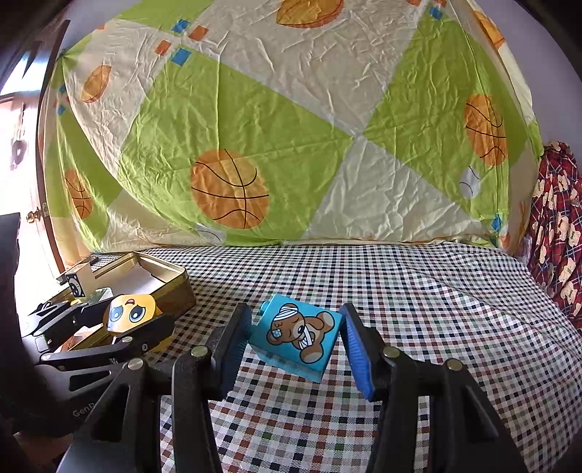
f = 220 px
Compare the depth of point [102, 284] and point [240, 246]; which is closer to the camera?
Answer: It's point [102, 284].
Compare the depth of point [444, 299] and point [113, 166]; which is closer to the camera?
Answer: It's point [444, 299].
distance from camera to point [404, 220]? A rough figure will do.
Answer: The depth is 0.38m.
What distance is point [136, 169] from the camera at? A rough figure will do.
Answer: Approximately 0.38m.
